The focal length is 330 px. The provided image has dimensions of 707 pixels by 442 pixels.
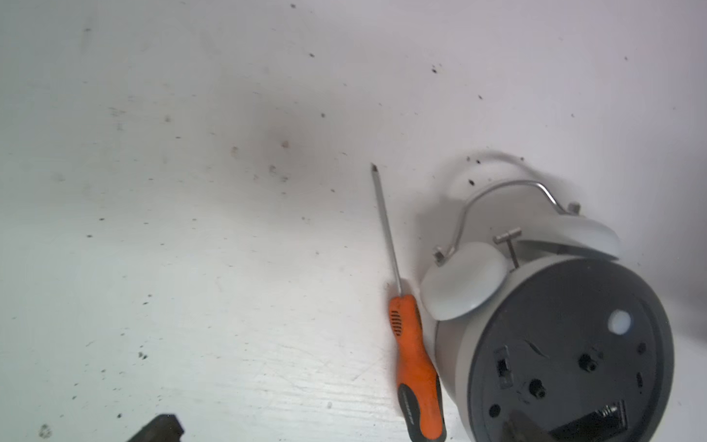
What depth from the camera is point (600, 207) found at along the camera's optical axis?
0.231m

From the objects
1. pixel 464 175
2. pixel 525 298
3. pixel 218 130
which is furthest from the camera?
pixel 464 175

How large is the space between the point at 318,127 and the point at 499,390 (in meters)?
0.161

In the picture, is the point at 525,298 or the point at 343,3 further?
the point at 343,3

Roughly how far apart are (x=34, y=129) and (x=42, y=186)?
1.05 inches

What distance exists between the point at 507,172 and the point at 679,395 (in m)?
0.214

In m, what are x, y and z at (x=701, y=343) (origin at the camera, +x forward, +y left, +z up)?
(0.251, -0.261, -0.087)

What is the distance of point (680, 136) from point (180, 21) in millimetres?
330

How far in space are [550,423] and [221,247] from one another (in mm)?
195

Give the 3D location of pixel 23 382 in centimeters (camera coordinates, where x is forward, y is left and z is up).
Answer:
(16.2, 17.5, -8.1)

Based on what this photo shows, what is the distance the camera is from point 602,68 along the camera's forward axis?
227 millimetres

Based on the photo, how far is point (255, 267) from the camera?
185 millimetres

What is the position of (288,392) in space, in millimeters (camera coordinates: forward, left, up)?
(190, 39, -97)

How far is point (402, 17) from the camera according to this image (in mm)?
200

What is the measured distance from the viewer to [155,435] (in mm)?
80

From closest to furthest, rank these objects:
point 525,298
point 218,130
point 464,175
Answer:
point 525,298 → point 218,130 → point 464,175

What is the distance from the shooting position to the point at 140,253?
0.566 feet

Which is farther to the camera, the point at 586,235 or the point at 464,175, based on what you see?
the point at 464,175

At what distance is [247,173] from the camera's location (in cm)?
18.3

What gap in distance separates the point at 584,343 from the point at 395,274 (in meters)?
0.102

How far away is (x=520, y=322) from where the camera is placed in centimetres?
15.9

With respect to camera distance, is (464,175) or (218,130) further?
(464,175)

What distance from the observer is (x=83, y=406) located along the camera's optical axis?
16.8 cm
